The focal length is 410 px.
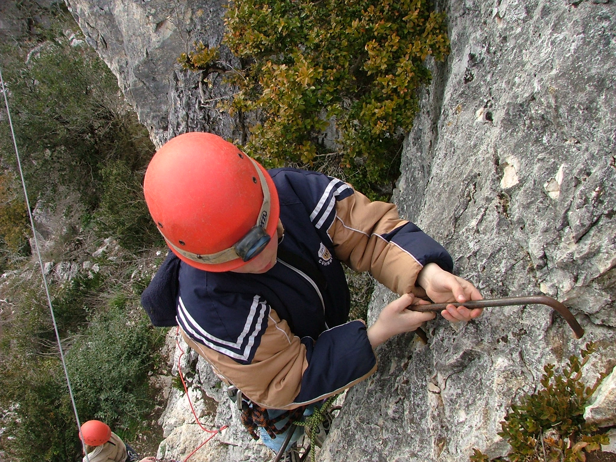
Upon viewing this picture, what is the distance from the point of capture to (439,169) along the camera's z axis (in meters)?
2.47

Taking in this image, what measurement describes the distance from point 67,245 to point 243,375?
13.5 meters

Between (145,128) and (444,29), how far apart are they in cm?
1022

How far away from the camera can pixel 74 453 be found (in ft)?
24.2

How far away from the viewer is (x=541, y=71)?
5.78 feet

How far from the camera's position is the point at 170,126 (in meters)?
6.03

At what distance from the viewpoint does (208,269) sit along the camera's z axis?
5.55 feet

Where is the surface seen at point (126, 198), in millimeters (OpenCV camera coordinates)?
(-4857, -859, 10930)

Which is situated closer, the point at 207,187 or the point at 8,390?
the point at 207,187

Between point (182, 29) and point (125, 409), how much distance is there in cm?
672

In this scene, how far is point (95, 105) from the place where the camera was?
1211 cm

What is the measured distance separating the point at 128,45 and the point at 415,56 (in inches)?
197

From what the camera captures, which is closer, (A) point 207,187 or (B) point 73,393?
(A) point 207,187

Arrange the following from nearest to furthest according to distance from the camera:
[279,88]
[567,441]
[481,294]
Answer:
[567,441], [481,294], [279,88]

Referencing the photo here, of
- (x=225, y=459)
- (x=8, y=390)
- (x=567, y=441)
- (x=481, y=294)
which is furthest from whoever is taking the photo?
(x=8, y=390)

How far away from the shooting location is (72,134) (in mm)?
12172

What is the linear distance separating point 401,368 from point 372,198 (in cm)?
247

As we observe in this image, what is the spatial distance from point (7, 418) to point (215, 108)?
278 inches

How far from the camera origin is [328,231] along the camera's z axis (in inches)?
82.3

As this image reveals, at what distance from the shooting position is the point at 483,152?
2.04 meters

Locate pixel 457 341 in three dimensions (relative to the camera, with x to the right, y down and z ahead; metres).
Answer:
(0.68, 0.50, 1.86)

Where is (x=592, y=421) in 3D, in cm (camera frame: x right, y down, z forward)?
(96, 65, 138)

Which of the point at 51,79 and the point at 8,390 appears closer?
the point at 8,390
